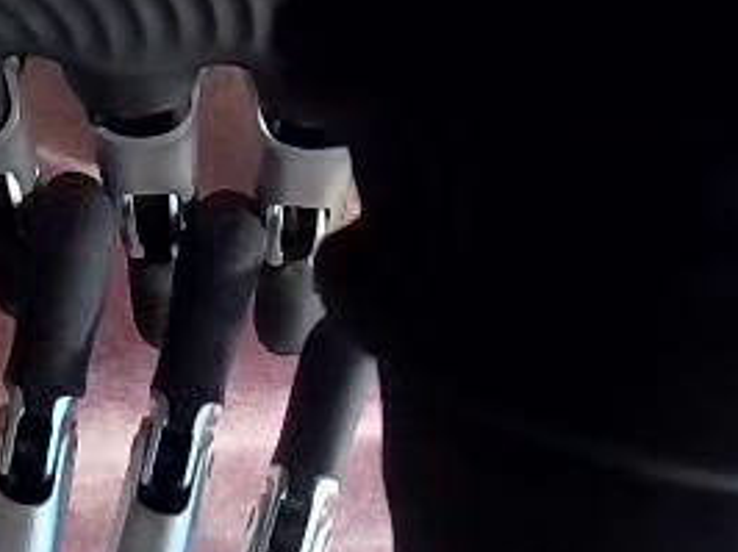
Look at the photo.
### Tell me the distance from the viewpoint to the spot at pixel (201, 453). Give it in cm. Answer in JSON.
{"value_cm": 15.5}

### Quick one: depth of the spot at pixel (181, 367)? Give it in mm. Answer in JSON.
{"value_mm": 154}

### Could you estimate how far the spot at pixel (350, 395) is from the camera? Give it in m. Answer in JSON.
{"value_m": 0.155}

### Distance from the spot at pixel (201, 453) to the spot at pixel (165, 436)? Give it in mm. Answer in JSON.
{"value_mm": 8}

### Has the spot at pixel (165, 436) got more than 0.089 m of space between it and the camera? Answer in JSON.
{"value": true}

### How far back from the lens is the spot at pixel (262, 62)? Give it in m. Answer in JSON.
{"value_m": 0.075}

